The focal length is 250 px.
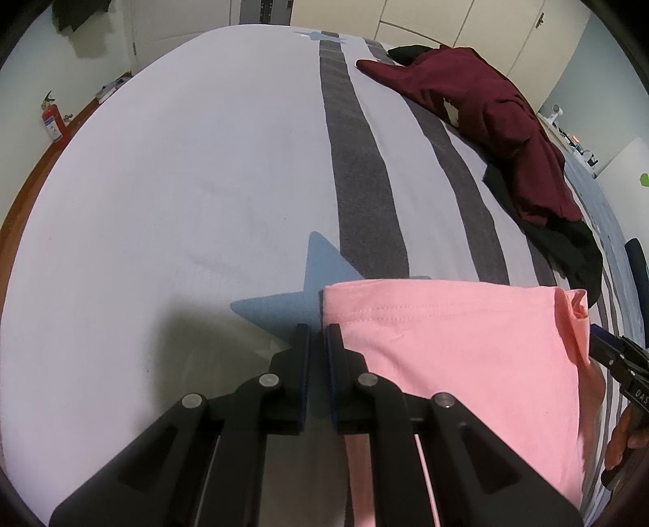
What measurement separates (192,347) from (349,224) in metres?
0.11

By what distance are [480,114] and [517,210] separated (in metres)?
0.11

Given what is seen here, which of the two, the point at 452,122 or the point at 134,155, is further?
the point at 452,122

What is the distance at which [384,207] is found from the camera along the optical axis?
0.16 meters

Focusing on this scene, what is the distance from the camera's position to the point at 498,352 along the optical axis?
0.12m

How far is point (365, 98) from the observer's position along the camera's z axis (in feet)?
0.76

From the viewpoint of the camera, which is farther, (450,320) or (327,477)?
(450,320)

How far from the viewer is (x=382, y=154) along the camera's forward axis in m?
0.18

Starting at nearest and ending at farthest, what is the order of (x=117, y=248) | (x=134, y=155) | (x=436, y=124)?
(x=117, y=248)
(x=134, y=155)
(x=436, y=124)

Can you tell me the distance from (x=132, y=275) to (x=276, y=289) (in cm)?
8.2

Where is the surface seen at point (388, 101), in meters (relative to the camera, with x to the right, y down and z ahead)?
(0.081, -0.190, 0.237)

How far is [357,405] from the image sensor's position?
66 millimetres

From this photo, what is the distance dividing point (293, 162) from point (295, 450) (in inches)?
6.69

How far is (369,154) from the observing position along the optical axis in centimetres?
18.1

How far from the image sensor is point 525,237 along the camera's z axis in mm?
182

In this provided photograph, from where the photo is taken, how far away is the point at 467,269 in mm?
148

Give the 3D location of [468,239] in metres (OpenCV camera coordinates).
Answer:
(0.111, -0.019, 0.161)
